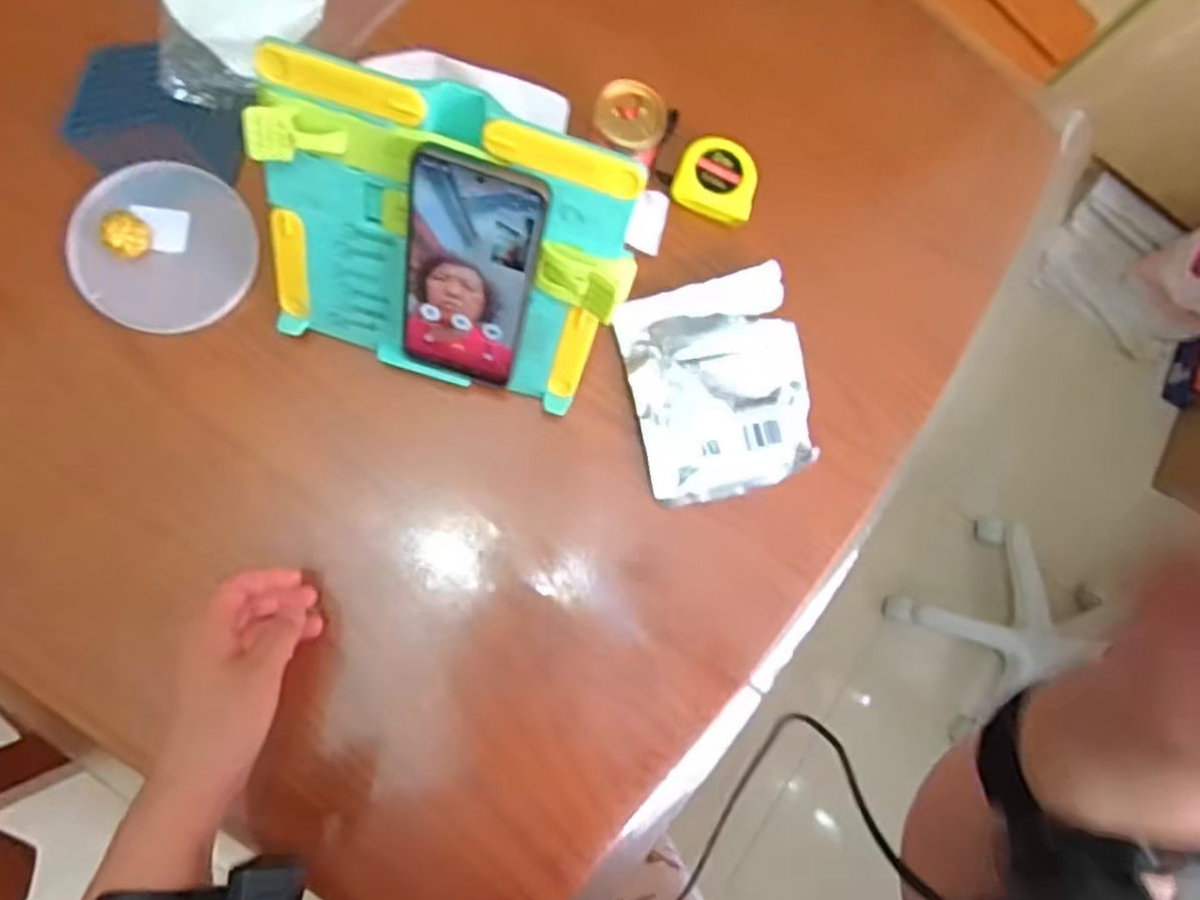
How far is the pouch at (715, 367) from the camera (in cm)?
57.2
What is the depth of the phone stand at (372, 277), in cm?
47.6
